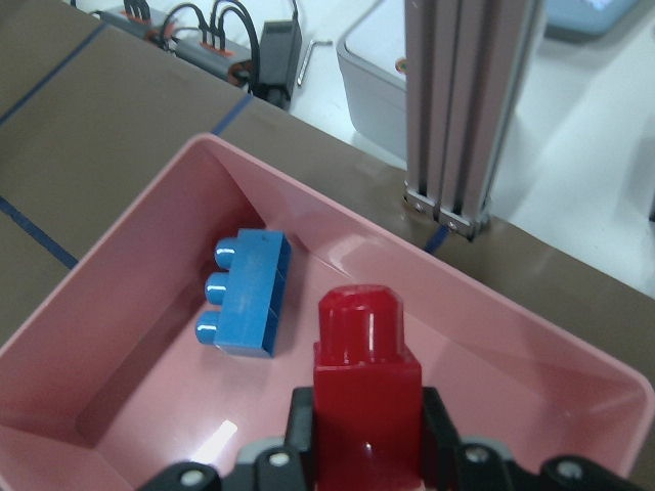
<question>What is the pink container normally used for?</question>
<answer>Holding or storing small items</answer>
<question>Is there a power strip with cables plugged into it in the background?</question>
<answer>Yes, there is.</answer>
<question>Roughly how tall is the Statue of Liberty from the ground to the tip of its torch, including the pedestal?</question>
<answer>About 93 metres (305 feet)</answer>
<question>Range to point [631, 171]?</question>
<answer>47.0 centimetres.</answer>
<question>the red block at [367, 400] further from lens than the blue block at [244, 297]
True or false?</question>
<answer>False.</answer>
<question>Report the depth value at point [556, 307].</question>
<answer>35.2 centimetres.</answer>
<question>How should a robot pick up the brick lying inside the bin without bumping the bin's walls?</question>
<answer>Lower the open gripper from above, grip the brick by its opposite sides, and lift it straight up.</answer>
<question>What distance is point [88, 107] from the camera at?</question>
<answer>52.3 centimetres.</answer>
